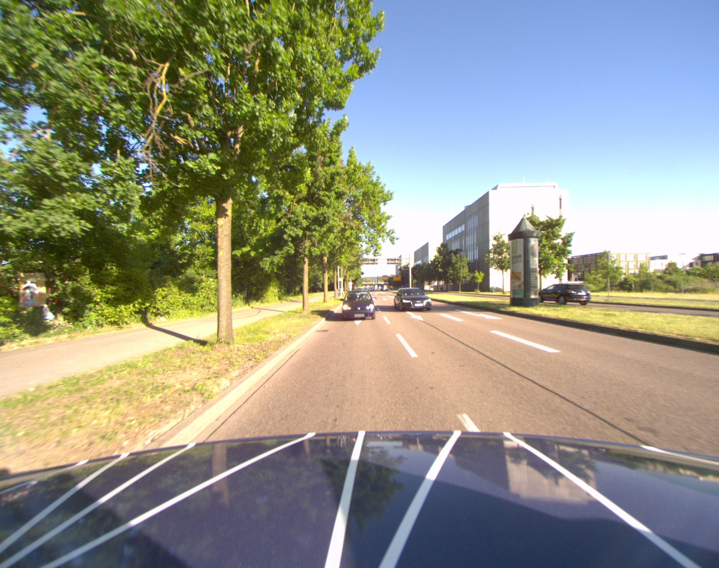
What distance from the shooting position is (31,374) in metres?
5.26

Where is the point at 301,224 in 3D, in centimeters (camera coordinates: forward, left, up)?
(1317, 268, 275)

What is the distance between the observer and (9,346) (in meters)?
6.72

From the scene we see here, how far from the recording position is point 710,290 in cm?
4242

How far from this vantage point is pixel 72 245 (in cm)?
457

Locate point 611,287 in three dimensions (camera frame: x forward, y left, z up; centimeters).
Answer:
(5432, -4903, -72)

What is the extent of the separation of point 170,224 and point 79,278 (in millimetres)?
3527

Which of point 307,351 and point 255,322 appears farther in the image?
point 255,322

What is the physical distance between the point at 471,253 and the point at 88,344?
79.1 metres

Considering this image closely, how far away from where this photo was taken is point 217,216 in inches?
261

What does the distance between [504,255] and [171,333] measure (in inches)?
1883

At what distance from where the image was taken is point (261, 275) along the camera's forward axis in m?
22.8

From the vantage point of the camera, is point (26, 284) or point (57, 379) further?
point (26, 284)

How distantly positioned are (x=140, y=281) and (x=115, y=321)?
1.45 meters

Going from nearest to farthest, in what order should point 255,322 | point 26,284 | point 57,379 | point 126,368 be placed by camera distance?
point 57,379, point 126,368, point 26,284, point 255,322

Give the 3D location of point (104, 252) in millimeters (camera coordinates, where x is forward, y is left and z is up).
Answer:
(9554, 8480, 1027)

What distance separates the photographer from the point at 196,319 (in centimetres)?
1386

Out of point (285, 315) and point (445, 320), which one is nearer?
point (445, 320)

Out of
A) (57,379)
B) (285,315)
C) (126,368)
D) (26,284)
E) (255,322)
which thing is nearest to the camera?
(57,379)

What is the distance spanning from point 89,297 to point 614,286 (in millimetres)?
74115

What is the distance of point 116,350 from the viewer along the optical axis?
23.7 ft

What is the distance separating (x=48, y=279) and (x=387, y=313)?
14898 mm

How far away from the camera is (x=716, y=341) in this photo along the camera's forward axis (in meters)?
6.41
